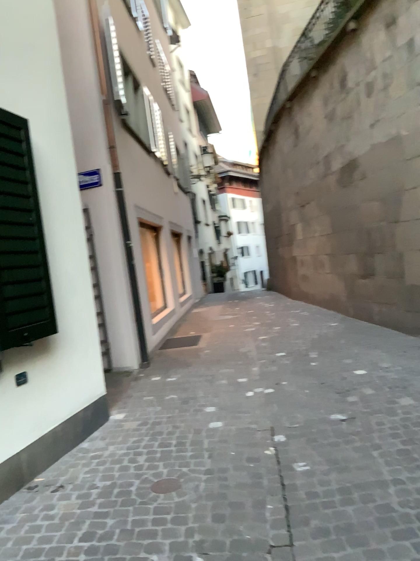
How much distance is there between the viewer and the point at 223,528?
2.34 metres

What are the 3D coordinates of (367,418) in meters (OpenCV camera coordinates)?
(1.15, 1.05, 3.41)

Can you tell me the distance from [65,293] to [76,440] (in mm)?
1121

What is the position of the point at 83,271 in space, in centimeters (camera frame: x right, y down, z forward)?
(-108, -2, 402)

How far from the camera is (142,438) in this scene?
140 inches

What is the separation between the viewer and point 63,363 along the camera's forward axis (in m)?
3.54

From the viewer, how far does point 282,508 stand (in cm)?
247

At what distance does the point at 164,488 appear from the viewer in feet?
9.06

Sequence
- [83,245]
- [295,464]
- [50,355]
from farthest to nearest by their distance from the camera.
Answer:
[83,245] → [50,355] → [295,464]

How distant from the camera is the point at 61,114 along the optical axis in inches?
154

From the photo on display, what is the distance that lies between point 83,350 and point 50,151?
1.62 m

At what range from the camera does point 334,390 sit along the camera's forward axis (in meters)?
4.10

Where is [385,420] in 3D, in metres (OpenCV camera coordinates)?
(1.25, 1.04, 3.32)

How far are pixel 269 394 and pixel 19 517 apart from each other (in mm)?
2340

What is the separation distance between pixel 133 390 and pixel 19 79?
3.01 meters

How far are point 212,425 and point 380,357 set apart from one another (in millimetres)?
2079

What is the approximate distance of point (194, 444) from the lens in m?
3.36

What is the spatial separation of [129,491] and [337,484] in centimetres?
120

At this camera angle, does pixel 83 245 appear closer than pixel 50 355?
No

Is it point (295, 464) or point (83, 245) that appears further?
point (83, 245)

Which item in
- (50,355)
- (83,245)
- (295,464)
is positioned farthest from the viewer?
(83,245)

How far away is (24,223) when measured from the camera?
3084mm
